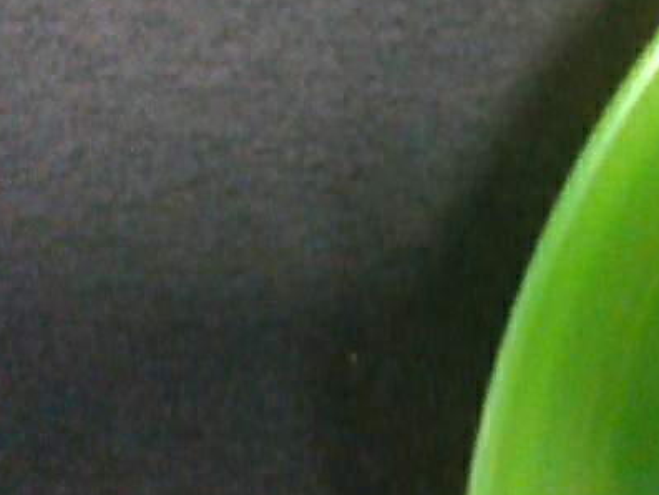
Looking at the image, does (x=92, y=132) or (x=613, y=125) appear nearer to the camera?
(x=613, y=125)

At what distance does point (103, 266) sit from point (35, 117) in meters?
0.018

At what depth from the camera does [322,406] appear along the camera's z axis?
11.1cm

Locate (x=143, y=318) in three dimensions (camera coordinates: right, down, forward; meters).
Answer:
(-0.020, 0.008, 0.113)

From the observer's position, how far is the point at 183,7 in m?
0.111

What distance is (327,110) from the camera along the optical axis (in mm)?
110

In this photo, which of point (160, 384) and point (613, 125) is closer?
point (613, 125)

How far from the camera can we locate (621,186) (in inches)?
3.55

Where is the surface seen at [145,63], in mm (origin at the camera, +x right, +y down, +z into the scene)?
(-20, -20, 111)

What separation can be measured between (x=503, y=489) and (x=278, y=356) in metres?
0.032

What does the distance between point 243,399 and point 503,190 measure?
36mm

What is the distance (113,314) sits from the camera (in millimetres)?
113

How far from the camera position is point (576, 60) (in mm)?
107

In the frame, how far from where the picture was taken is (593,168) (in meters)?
0.085

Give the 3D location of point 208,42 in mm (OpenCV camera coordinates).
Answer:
(-13, -22, 111)

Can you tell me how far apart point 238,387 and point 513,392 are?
35 mm

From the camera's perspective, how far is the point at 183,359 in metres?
0.112

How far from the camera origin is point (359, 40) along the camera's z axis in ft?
0.358

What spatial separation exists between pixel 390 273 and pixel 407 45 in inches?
0.98
